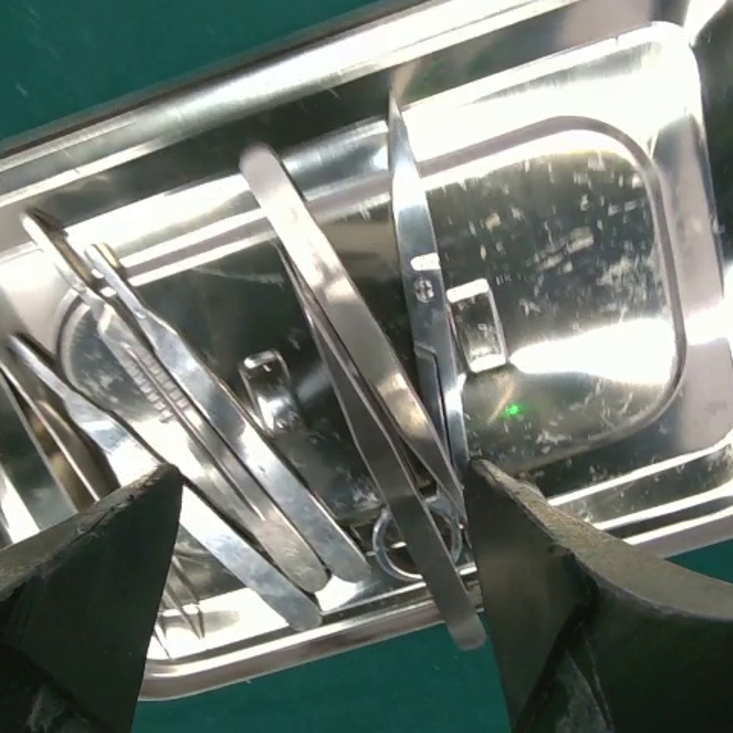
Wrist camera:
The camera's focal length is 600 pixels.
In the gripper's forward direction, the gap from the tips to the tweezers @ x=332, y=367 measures 1.2 inches.
